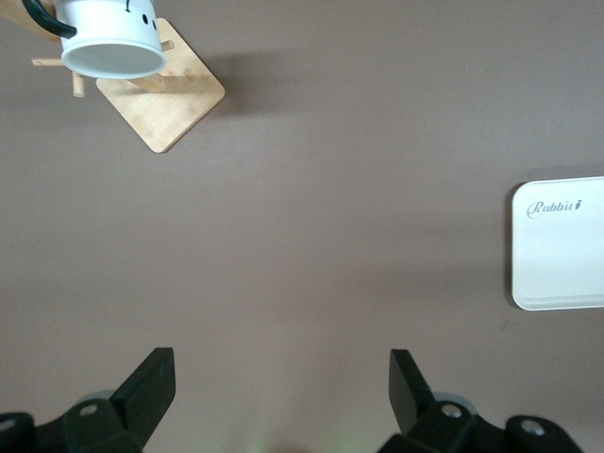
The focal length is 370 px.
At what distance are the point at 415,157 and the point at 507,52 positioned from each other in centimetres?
21.6

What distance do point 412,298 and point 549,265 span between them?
0.24m

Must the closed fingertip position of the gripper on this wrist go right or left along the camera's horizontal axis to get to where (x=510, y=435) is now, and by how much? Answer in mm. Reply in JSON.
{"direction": "right", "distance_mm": 65}

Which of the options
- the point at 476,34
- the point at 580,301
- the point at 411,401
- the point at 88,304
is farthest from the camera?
the point at 88,304

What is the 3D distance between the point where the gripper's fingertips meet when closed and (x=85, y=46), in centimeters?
33.7

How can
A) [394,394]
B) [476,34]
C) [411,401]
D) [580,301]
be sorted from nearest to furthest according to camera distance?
[411,401], [394,394], [476,34], [580,301]

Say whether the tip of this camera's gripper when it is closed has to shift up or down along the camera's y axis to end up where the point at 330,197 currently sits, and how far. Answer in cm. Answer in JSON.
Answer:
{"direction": "up", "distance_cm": 11.8}

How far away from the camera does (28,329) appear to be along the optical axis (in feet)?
2.24

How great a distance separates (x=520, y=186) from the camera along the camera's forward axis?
1.983ft

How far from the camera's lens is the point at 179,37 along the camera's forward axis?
0.59 metres

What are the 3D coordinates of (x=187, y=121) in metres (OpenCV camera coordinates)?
(-0.197, -0.183, 0.610)

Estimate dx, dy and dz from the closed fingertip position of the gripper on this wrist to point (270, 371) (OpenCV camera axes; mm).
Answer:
(-53, 196, 505)

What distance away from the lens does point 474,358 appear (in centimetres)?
64.8

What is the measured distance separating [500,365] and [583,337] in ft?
0.49

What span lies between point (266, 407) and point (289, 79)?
1.922ft

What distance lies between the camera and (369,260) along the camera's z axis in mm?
633

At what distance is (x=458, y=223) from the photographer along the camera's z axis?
0.62 m

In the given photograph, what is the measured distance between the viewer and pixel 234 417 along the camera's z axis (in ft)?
2.25

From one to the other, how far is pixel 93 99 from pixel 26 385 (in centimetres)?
55.6

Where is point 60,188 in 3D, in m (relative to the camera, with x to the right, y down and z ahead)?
(-0.433, -0.075, 0.643)

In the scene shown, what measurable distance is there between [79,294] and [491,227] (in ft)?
2.44

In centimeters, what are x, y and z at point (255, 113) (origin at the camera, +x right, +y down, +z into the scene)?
(-8.3, -19.5, 61.1)

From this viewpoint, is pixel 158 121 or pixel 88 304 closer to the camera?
pixel 158 121

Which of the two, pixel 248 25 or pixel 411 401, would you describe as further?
pixel 248 25

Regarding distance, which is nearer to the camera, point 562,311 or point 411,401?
point 411,401

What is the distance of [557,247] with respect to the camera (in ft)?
2.01

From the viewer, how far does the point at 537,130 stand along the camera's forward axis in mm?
592
